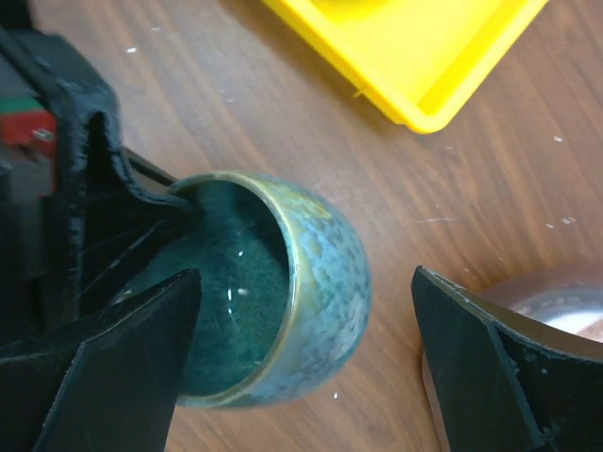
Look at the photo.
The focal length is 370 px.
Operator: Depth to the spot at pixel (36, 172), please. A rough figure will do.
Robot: about 69 millimeters
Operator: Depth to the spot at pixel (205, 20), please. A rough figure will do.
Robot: about 299 millimeters
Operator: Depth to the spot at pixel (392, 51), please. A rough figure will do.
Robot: about 322 millimeters
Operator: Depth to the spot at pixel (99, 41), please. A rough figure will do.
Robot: about 290 millimeters
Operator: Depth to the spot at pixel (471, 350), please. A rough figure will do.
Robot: about 93 millimeters
